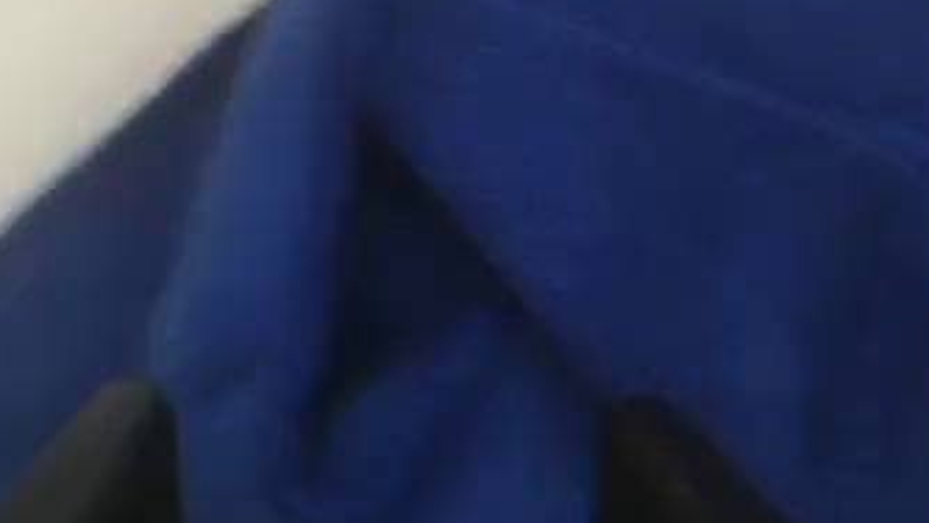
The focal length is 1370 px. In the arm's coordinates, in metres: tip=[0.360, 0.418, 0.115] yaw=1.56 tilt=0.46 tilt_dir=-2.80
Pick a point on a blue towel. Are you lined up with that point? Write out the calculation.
Blue towel: at (788, 70)
Going straight down, the gripper lands at: (459, 398)
Error right in the picture ≈ 0.047 m
Error up in the picture ≈ 0.049 m
Picture right, in the arm's axes = (cos(yaw), sin(yaw)) = (cos(1.56), sin(1.56)) = (0.011, 1.000)
Picture up, in the arm's axes = (-sin(yaw), cos(yaw)) = (-1.000, 0.011)
Move = error right * picture right + error up * picture up = 0.047 * (0.011, 1.000) + 0.049 * (-1.000, 0.011) = (-0.048, 0.048) m
Target = tip + move = (0.360, 0.418) + (-0.048, 0.048) = (0.312, 0.466) m
Length of the move = sqrt((-0.048)^2 + 0.048^2) = 0.068 m
Lined up (within 0.02 m)? 0.068 >= 0.02, so no
